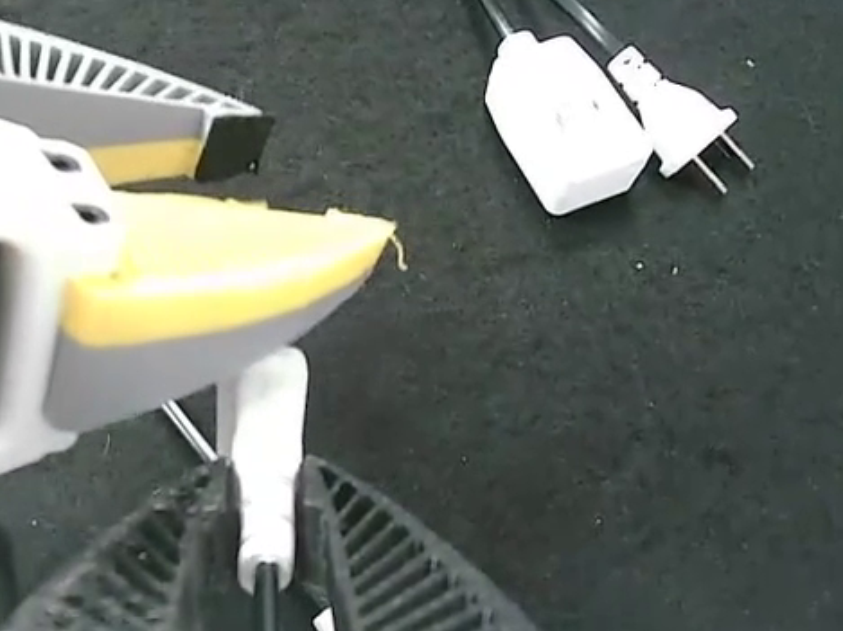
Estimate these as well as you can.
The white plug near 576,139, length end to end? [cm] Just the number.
5.8
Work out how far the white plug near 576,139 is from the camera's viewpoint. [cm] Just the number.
22.6
